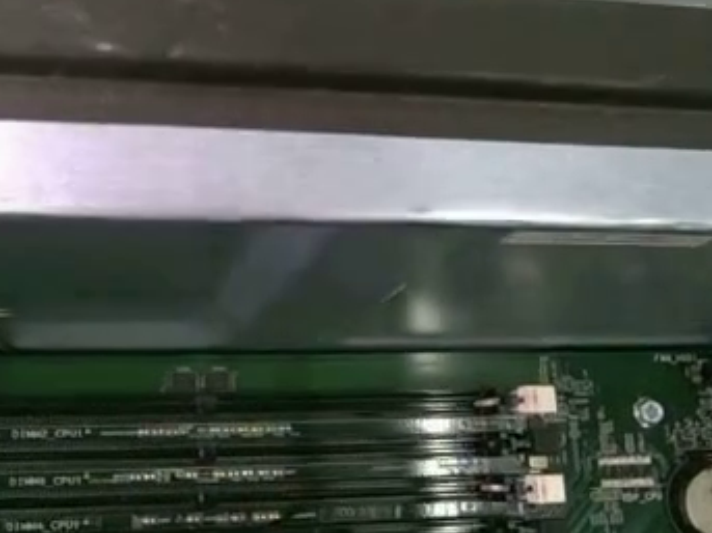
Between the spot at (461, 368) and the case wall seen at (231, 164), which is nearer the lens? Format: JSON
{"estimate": "case wall seen at (231, 164)"}
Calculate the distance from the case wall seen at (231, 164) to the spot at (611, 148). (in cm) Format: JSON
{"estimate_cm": 2.9}
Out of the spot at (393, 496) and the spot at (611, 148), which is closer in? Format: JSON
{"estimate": "spot at (611, 148)"}
